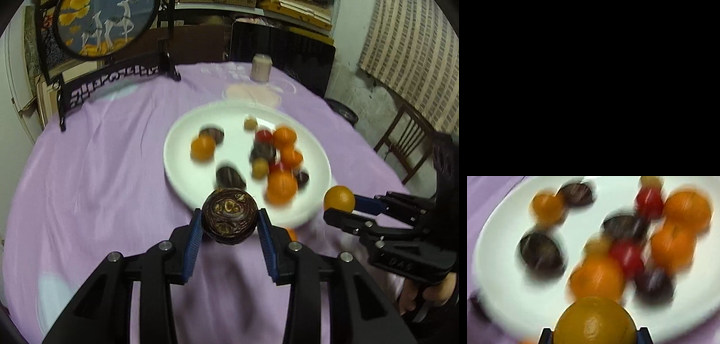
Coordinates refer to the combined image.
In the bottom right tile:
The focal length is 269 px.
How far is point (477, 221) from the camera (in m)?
0.33
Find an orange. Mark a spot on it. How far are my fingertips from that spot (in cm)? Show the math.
Where the fingertips would meet: pixel (599, 342), depth ≈ 12.9 cm
Orange: pixel (594, 335), depth ≈ 10.6 cm
Forward = object depth - fingertip depth = 10.6 - 12.9 = -2.3 cm
Right of the fingertips ≈ -0.2 cm
Down from the fingertips ≈ -0.9 cm
Straight-line distance = √(forward² + right² + down²) = √((-2.3)² + (-0.2)² + (-0.9)²) = 2.5 cm
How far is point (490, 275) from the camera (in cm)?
22.9
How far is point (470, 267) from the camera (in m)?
0.28
